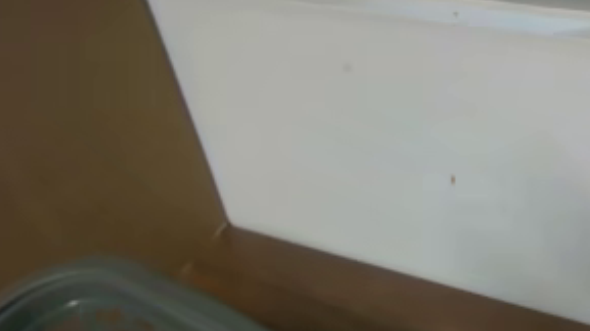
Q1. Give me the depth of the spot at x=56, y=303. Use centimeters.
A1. 53 cm

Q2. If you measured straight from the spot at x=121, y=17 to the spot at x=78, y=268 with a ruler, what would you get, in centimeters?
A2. 32 cm

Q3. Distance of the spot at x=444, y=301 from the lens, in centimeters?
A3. 78 cm

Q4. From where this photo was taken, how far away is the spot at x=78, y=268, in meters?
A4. 0.53 m

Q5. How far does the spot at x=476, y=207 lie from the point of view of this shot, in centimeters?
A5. 70 cm

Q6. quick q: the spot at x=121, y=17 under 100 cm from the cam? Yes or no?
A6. yes

